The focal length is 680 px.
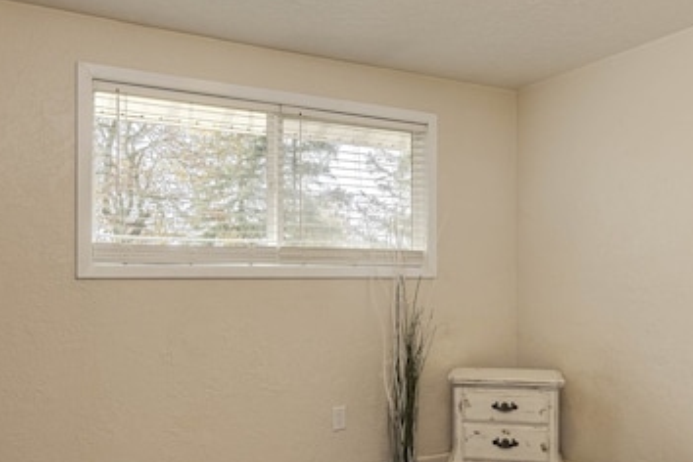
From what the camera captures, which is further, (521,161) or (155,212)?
(521,161)

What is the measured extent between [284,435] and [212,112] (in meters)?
1.76

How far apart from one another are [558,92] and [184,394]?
273 cm

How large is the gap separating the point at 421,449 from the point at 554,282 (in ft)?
4.26

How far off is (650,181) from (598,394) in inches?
48.4

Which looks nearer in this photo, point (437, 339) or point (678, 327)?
point (678, 327)

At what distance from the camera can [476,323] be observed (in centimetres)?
421

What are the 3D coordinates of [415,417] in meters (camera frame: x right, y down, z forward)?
(0.40, 1.07, 3.82)

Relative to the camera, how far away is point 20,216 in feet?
10.6

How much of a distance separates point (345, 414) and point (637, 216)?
6.37 feet

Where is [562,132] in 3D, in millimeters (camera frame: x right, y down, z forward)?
(1316, -599, 3995)

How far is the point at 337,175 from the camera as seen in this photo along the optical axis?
3.95 meters

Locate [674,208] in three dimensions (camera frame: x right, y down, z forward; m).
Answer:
(1.64, -0.11, 3.22)

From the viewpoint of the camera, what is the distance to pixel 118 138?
3467 millimetres

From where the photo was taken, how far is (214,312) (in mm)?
3561

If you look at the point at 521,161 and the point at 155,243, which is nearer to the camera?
the point at 155,243

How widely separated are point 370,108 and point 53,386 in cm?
218

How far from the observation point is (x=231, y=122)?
371cm

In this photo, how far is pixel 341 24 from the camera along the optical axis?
3.33 m

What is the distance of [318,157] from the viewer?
154 inches

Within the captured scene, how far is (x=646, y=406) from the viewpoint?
3.33m
